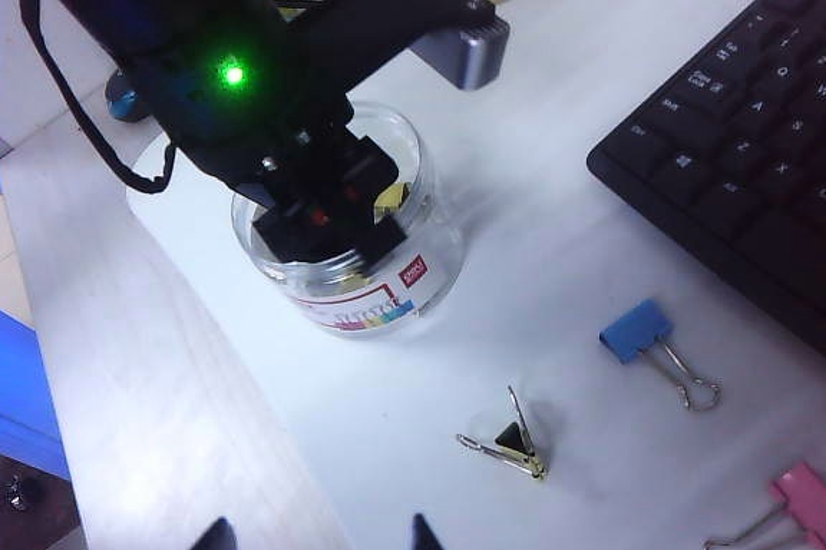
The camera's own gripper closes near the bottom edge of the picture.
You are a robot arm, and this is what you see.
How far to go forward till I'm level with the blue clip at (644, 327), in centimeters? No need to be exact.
16
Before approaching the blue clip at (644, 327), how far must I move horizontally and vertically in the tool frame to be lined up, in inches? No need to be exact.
right by 4, down by 3
